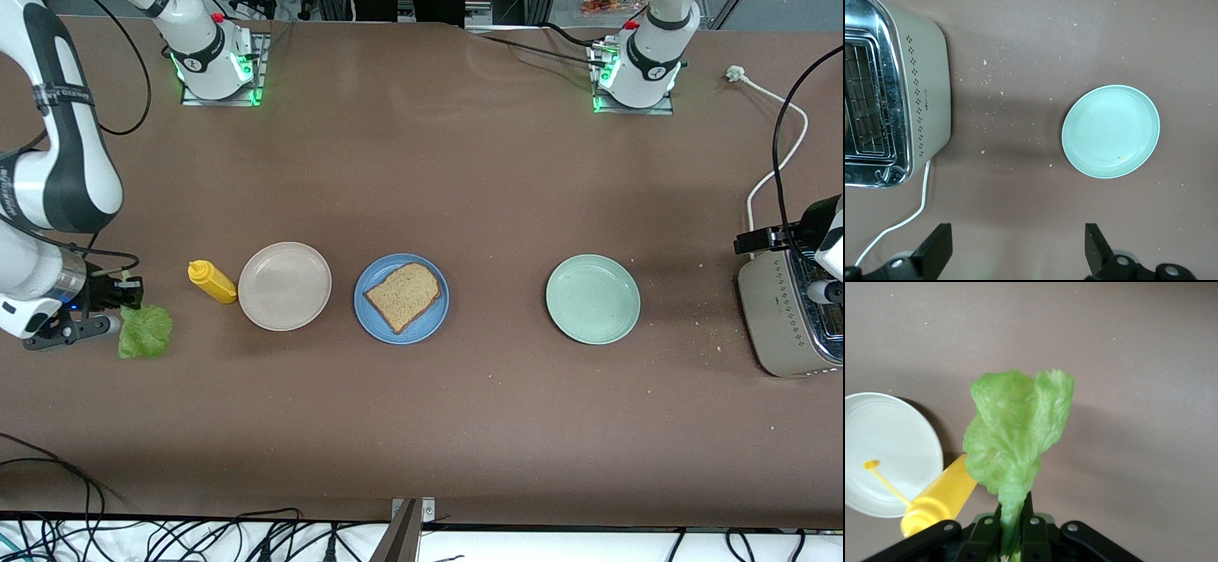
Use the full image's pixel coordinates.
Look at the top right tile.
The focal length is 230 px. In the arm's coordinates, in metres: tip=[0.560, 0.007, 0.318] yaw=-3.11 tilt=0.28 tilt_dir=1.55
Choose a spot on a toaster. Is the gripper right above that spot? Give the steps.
Toaster: pixel (898, 99)
Where the gripper would land: (1030, 115)
Error right in the picture ~ -0.155 m
Error up in the picture ~ 0.071 m
Picture right, in the arm's axes = (cos(yaw), sin(yaw)) = (cos(-3.11), sin(-3.11)) = (-1.000, -0.032)
Picture up, in the arm's axes = (-sin(yaw), cos(yaw)) = (0.032, -1.000)
Move = error right * picture right + error up * picture up = -0.155 * (-1.000, -0.032) + 0.071 * (0.032, -1.000) = (0.157, -0.066) m
Goal = tip + move = (0.560, 0.007) + (0.157, -0.066) = (0.717, -0.059) m
Length of the move = sqrt(0.157**2 + (-0.066)**2) = 0.170 m
Lined up (within 0.02 m)? 0.170 >= 0.02, so no
